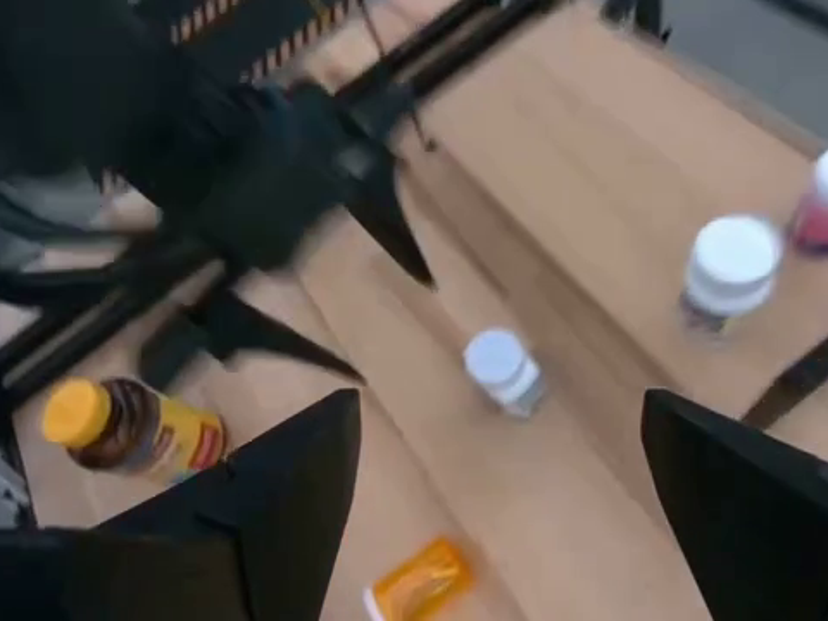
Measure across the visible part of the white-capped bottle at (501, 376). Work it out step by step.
Actual span ≈ 3.8 cm
Opposite edges: (486, 392), (527, 351)
Span in pixels = √((527 − 486)² + (392 − 351)²) = 58 px
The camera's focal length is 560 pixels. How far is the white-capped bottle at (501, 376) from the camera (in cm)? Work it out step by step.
Depth = focal length × actual span ÷ span in pixels = 560 × 3.8 ÷ 58 = 36.7 cm
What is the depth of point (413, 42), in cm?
63.4
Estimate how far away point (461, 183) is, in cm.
55.8
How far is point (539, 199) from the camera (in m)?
0.47
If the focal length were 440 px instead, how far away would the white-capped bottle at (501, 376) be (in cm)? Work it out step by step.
Depth = focal length × actual span ÷ span in pixels = 440 × 3.8 ÷ 58 = 28.8 cm
